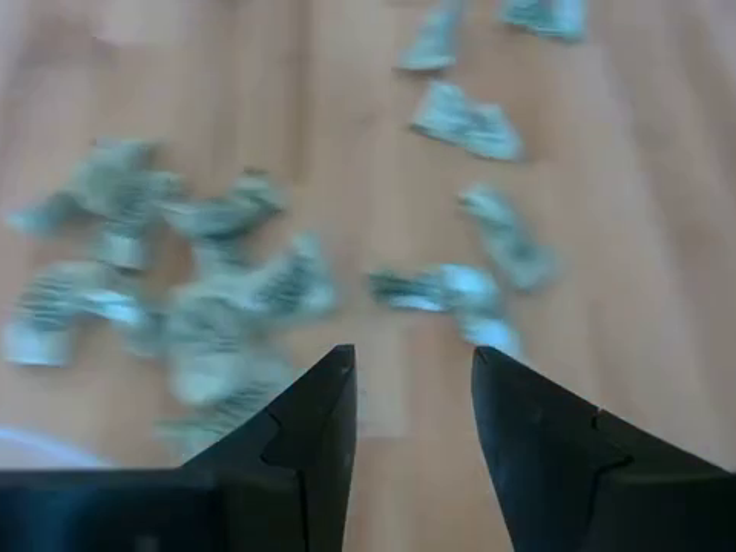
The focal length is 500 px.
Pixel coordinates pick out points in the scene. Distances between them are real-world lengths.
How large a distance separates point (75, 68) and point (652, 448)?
34.7 cm

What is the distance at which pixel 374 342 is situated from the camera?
22.4cm

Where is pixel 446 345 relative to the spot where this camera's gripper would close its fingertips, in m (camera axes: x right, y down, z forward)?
(0.025, 0.011, 0.114)

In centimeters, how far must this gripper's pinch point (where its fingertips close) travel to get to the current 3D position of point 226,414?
12.2

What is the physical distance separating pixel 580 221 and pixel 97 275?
23.4cm

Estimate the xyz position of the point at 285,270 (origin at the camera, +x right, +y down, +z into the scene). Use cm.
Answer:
(-3.7, -0.2, 22.3)

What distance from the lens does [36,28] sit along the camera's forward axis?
31.0 centimetres

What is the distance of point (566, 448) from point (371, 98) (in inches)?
10.01

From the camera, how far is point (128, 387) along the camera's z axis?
8.47 inches

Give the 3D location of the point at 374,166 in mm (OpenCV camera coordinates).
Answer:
(4, -58, 265)

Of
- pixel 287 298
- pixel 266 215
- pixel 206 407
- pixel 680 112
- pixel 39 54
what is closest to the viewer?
pixel 206 407

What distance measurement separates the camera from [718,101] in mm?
284

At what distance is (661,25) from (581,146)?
0.389 ft

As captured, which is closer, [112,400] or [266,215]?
[112,400]

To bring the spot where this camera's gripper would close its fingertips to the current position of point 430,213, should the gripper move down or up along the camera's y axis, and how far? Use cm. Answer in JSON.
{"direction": "up", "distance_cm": 5.2}

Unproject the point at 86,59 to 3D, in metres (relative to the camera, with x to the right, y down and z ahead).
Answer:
(-0.170, -0.131, 0.299)

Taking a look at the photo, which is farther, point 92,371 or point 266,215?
point 266,215

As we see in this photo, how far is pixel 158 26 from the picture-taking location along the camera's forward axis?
1.019 feet

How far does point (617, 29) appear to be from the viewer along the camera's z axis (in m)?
0.31

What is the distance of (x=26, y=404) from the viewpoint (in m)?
0.21

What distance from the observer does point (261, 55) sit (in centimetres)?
30.0

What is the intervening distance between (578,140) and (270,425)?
259 millimetres

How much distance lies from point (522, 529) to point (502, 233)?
0.570 ft

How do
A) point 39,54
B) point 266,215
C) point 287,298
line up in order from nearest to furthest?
1. point 287,298
2. point 266,215
3. point 39,54

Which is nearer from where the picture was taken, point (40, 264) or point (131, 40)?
point (40, 264)

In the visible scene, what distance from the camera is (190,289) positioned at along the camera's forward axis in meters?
0.23

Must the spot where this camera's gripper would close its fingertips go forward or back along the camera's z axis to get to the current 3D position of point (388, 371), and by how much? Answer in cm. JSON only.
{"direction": "forward", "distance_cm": 10.9}
